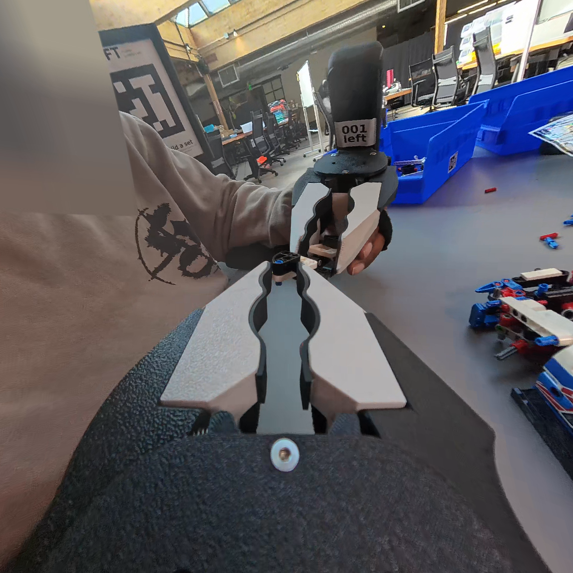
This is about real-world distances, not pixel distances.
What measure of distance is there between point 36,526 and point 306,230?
275 millimetres

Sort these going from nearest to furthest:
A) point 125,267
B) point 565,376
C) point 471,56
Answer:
point 565,376
point 125,267
point 471,56

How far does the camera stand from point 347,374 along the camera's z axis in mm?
71

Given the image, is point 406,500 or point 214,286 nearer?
point 406,500

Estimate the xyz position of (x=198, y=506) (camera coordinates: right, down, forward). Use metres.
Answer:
(-0.016, 0.039, 0.043)

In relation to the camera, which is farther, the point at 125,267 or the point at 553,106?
the point at 553,106

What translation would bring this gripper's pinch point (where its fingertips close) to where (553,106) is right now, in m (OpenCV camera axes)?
(0.478, -0.307, 0.277)

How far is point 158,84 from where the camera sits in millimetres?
621

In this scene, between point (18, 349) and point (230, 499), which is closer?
point (230, 499)

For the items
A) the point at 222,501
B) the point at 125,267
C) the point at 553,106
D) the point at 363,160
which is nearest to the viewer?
the point at 222,501

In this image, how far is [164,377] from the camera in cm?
6.9

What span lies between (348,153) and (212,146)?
3.612m

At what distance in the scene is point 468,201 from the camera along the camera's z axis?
38.6 cm

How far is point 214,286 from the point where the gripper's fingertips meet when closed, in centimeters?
21.9

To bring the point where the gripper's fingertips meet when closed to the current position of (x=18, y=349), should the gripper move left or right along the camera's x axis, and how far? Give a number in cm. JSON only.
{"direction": "left", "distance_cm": 19.5}

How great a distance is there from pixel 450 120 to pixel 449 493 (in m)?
0.729

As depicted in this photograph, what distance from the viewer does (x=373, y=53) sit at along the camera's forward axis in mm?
182

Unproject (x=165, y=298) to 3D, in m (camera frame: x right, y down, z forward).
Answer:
(-0.147, 0.015, 0.292)

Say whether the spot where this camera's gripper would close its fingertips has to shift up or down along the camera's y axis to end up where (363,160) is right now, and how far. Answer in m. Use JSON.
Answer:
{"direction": "up", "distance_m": 0.111}

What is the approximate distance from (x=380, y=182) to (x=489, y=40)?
3.473 meters

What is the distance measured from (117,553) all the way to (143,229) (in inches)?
13.12

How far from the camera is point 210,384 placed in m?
0.068

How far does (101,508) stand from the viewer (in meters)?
0.042

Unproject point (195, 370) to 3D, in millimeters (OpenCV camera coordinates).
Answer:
(-27, 25, 71)

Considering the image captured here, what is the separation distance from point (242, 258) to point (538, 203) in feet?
1.411

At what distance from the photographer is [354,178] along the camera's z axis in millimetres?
229

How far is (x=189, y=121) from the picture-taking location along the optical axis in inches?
26.89
